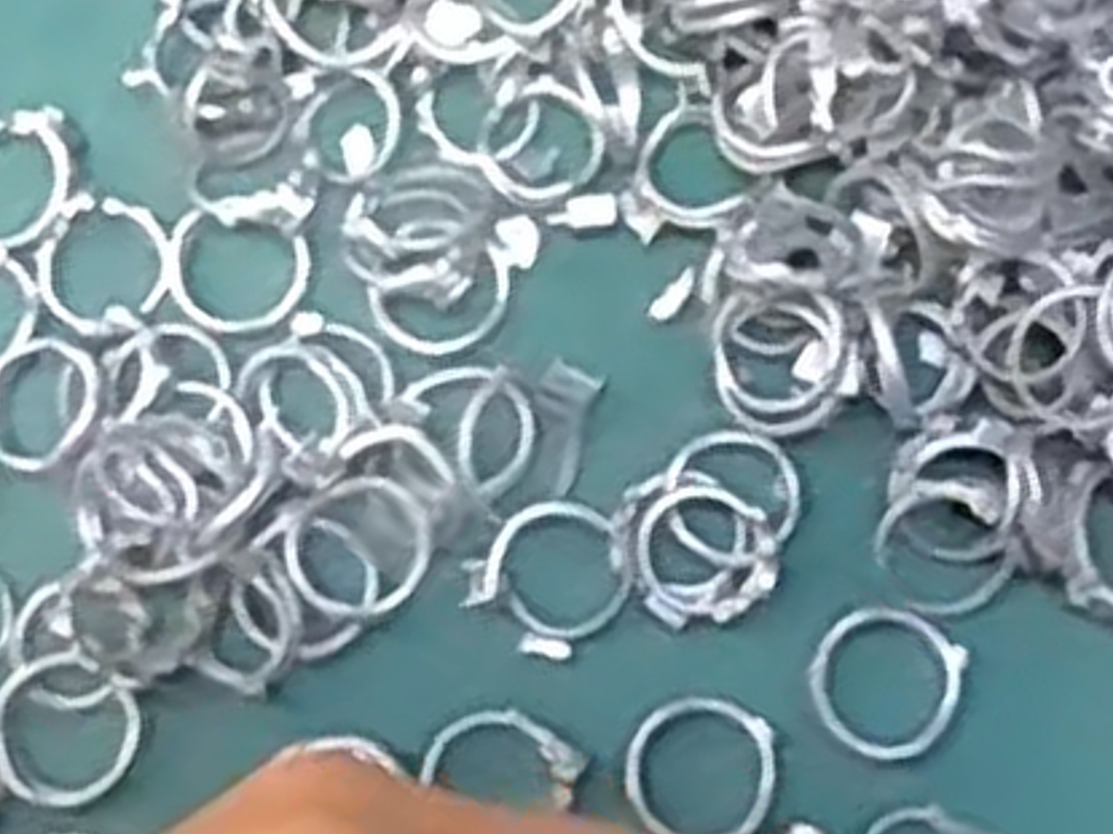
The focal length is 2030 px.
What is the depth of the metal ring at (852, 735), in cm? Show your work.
Endpoints: (805, 680), (966, 680)
True size ≈ 2.3 cm
Size in the image = 966 − 805 = 161 px
Depth = focal length × true size ÷ size in the image = 2030 × 2.3 ÷ 161 = 29.0 cm
